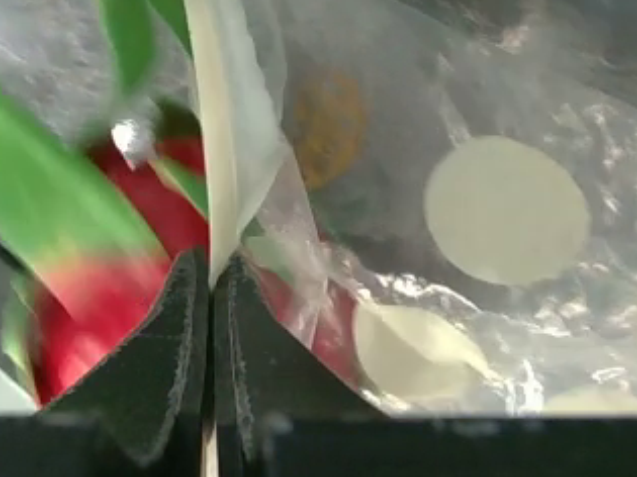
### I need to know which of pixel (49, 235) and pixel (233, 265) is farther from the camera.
pixel (49, 235)

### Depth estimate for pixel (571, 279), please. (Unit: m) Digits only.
0.202

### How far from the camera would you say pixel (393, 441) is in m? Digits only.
0.035

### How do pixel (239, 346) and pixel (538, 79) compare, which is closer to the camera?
pixel (239, 346)

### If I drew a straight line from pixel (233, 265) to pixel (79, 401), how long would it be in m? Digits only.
0.055

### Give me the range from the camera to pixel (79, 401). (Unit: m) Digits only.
0.081

